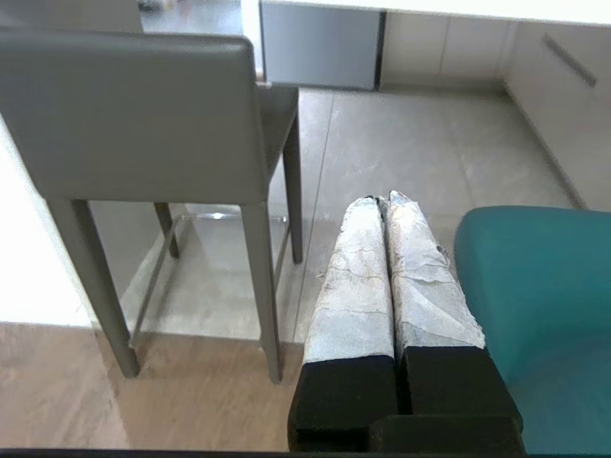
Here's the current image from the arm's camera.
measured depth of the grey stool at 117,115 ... 2 feet
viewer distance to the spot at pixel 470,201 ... 5 feet
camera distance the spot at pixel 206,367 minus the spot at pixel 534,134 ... -3 feet
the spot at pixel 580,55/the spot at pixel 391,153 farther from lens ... the spot at pixel 391,153
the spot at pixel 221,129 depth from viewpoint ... 2 feet
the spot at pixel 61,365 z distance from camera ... 4 feet
